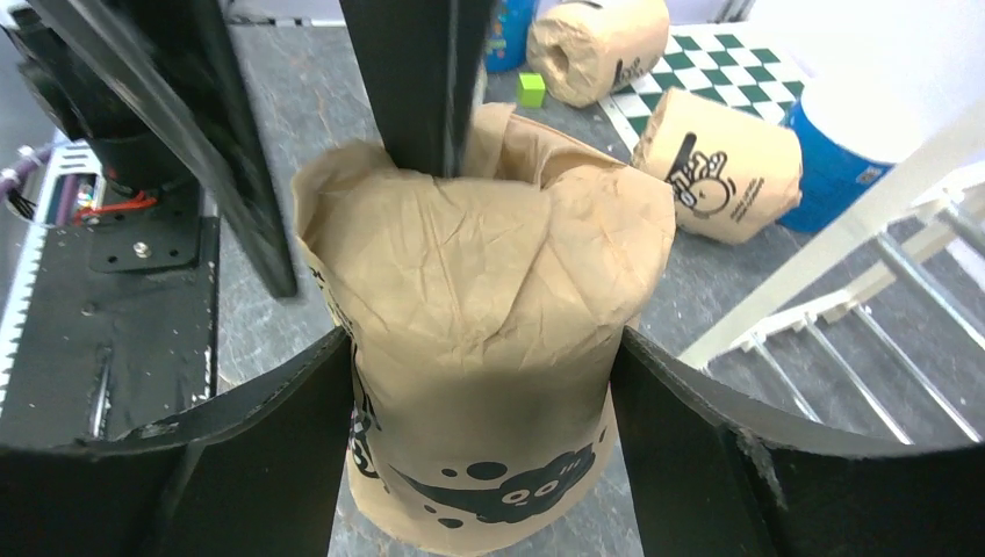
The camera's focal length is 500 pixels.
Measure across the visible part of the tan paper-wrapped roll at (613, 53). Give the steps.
Physical span ≈ 14.5 cm
Edge pixels: (527, 53), (662, 53)
Span in pixels = 662 − 527 = 135 px
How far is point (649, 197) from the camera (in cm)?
12.5
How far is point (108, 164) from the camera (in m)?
0.366
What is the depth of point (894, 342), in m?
0.444
